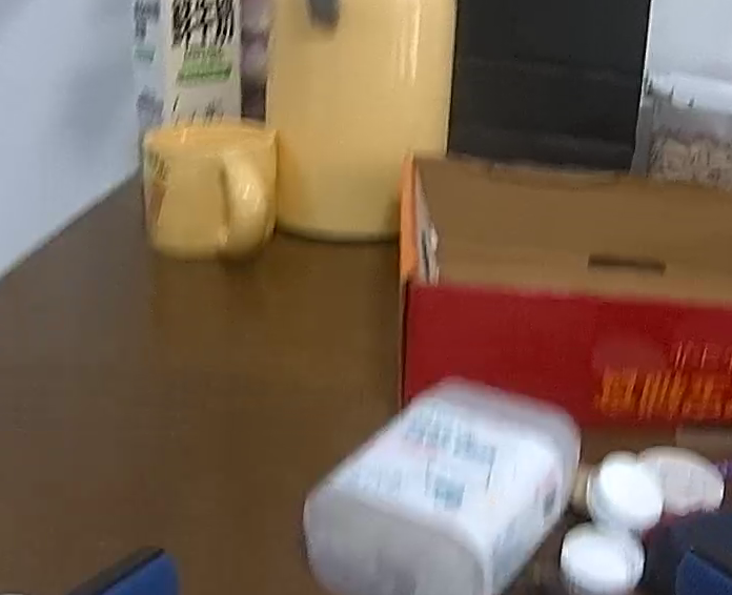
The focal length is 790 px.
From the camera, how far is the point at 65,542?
273mm

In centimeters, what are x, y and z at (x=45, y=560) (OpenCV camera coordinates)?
(-12.1, 9.5, 26.3)

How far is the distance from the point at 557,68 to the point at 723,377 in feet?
1.32

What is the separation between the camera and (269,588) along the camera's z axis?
0.846ft

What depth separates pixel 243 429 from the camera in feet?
1.14

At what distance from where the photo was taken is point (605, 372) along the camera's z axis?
333 mm

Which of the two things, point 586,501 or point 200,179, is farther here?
point 200,179

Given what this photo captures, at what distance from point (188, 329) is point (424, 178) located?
0.642ft

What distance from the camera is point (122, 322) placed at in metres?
0.45

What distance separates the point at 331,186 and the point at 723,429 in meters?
0.33

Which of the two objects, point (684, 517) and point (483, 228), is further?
point (483, 228)

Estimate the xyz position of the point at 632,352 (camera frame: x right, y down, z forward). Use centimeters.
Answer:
(11.6, 2.3, 32.8)

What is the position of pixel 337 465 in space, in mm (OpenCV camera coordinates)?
(-13, 71, 327)

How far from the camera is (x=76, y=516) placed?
28.7 centimetres

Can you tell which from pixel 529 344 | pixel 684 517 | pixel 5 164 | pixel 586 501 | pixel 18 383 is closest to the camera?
pixel 684 517

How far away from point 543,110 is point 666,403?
39.6 cm

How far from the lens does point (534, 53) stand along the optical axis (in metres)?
0.65

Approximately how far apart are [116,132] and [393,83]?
422mm

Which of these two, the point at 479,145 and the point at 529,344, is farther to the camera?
the point at 479,145

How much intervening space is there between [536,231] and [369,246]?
12.0 centimetres

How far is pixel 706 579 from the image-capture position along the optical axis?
0.389 feet

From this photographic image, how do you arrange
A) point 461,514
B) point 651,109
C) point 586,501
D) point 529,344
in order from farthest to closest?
1. point 651,109
2. point 529,344
3. point 586,501
4. point 461,514

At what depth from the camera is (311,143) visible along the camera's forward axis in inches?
22.00
